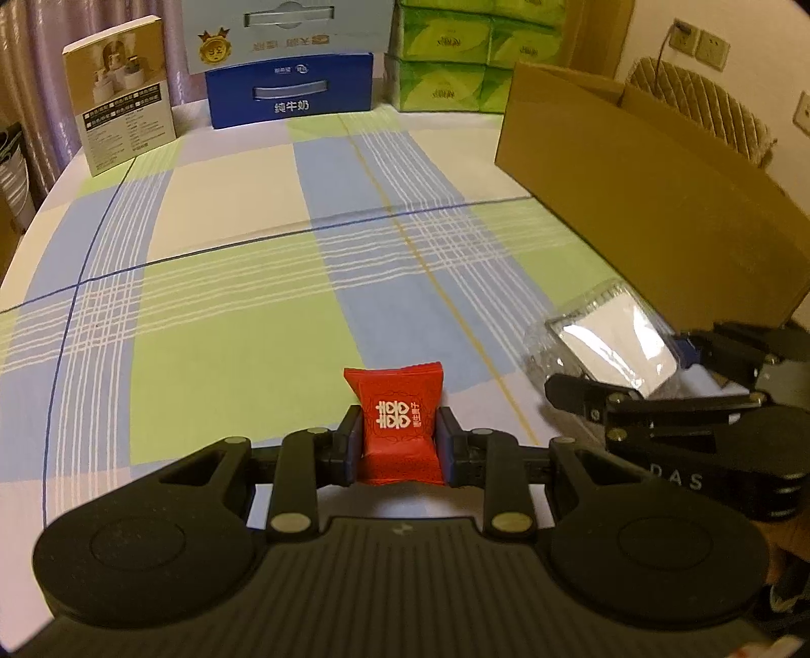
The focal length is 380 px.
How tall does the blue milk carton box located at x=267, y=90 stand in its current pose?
roughly 8.0 centimetres
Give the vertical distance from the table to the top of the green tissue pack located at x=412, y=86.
roughly 7.3 centimetres
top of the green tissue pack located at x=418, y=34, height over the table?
roughly 15.2 centimetres
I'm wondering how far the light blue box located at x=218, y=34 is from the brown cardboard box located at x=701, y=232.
roughly 53.6 centimetres
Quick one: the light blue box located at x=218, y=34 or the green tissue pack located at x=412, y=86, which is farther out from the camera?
the green tissue pack
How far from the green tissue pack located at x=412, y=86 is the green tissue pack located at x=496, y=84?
roughly 13.4 centimetres
